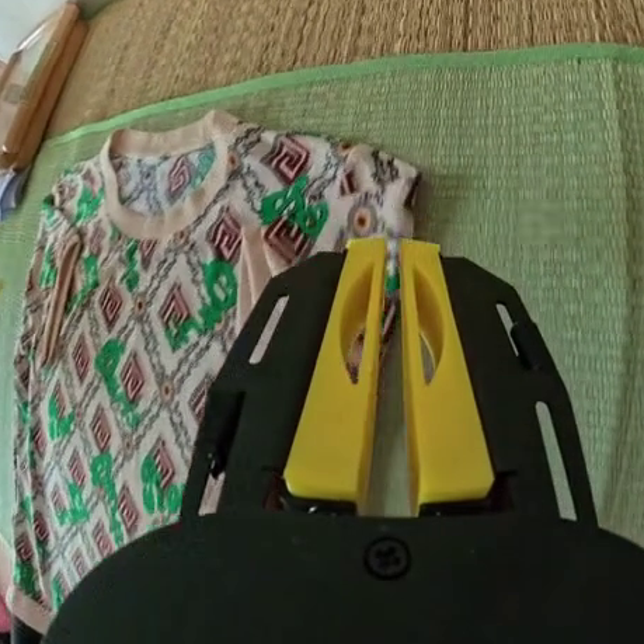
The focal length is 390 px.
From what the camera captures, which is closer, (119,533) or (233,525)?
(233,525)

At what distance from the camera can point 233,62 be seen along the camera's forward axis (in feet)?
1.059

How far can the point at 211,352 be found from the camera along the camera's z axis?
0.968ft

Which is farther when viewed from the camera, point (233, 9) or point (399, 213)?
point (233, 9)

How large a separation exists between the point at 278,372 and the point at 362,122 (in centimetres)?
22.7

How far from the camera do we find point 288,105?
0.285m

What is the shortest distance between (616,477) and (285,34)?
413mm

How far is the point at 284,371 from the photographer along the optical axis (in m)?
0.082

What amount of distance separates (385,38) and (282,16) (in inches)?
4.91

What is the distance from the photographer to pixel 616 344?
6.58 inches

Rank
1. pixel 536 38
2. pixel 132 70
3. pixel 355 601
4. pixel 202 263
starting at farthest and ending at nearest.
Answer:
1. pixel 132 70
2. pixel 202 263
3. pixel 536 38
4. pixel 355 601

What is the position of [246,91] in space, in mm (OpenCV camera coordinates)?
(-74, -199, 310)

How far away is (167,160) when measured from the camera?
0.340 m

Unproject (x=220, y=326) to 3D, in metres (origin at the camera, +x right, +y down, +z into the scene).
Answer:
(-0.075, 0.004, 0.292)

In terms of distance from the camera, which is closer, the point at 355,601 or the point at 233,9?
the point at 355,601

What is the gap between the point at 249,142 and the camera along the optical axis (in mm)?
286

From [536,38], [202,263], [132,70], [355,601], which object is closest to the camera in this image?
[355,601]

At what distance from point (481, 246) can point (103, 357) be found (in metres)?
0.360

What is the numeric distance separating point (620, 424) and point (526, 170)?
5.95 inches

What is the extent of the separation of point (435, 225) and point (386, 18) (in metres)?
0.182

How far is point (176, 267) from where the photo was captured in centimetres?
31.9

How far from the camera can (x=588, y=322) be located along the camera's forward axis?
17.5 cm

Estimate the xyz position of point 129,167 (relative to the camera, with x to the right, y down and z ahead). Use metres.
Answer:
(-0.207, -0.152, 0.373)
